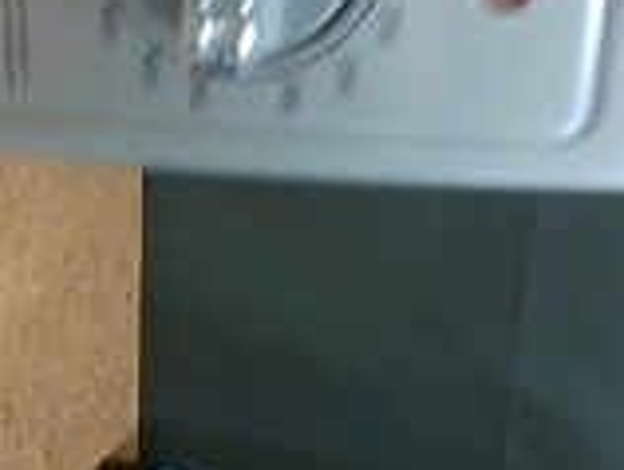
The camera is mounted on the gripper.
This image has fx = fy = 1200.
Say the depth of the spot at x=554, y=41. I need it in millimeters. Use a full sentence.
Seen from the camera, the spot at x=554, y=41 lies at a depth of 183 millimeters.
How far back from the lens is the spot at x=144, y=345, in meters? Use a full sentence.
Seen from the camera, the spot at x=144, y=345 lies at a depth of 0.626 meters.
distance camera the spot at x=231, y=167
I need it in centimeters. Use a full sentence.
The distance between the lens and the spot at x=231, y=167 is 19.3 centimeters.
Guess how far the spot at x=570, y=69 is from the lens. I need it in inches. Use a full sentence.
The spot at x=570, y=69 appears at a camera distance of 7.3 inches.
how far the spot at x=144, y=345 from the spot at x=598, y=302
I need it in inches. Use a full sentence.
The distance from the spot at x=144, y=345 to the spot at x=598, y=302 is 9.0 inches.
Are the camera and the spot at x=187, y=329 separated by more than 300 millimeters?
yes
